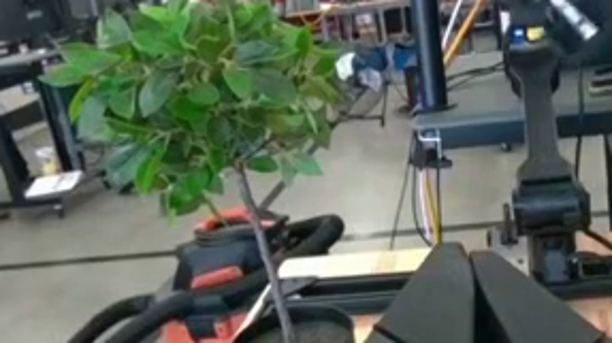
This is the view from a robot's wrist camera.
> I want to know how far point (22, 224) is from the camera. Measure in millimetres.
About 3436 millimetres from the camera.
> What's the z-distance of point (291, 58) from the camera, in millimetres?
502 millimetres or so.
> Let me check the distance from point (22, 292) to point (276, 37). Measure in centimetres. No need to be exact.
Close to 260 centimetres.
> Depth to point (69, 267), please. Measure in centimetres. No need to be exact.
291 centimetres or so.
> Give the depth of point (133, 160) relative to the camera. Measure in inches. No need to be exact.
It's 19 inches away.
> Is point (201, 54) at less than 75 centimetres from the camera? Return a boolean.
True
